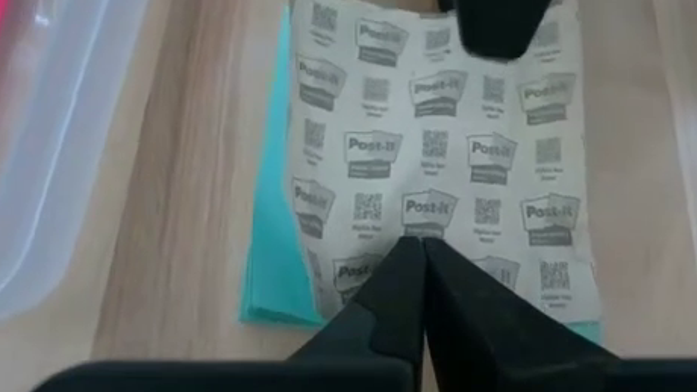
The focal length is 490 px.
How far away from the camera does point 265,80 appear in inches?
3.96

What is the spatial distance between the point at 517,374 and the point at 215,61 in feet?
0.261

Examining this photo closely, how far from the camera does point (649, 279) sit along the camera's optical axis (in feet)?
0.305

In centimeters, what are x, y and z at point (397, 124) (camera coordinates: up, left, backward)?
(1.5, -1.1, -10.5)

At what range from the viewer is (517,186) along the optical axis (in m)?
0.102

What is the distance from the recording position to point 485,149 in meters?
0.104

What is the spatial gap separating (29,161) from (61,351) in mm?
35

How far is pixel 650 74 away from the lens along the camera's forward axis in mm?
101

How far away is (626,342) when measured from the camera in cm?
9.0

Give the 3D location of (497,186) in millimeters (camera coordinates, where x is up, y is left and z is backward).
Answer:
(2, -32, -103)

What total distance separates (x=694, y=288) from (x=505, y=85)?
5.5 centimetres

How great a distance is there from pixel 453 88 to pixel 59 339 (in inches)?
3.49

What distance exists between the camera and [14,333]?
88mm

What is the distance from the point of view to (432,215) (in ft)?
0.349

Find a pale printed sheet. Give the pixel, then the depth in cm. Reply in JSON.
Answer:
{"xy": [473, 144], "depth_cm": 10.4}
